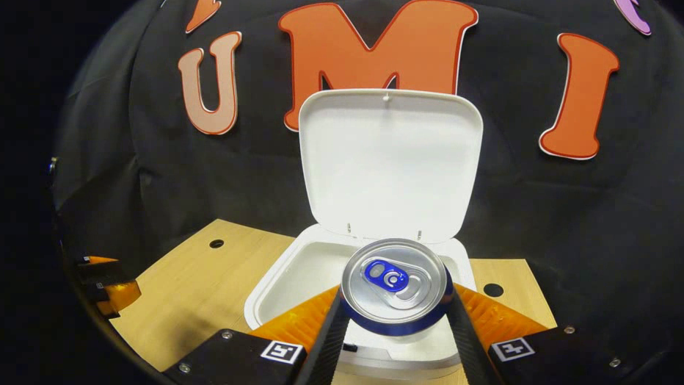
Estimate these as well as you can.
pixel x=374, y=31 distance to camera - 29.4 cm
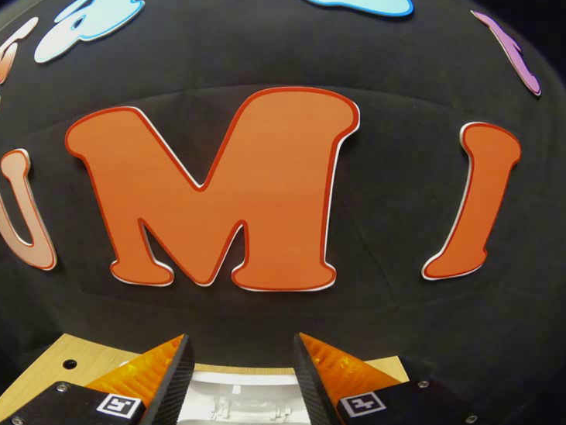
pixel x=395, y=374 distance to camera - 45.6 cm
